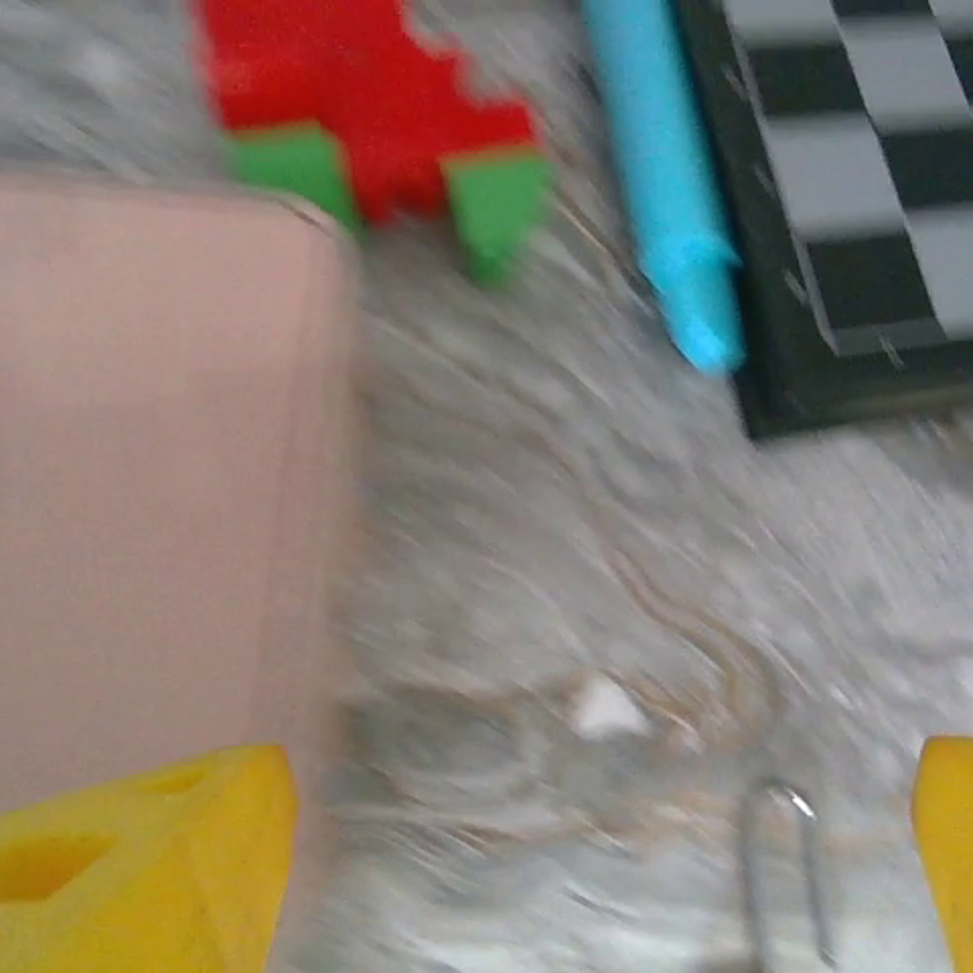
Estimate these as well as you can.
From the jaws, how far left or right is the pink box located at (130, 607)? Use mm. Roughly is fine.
About 94 millimeters left, I think.
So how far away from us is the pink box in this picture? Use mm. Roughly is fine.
Somewhere near 158 millimeters.
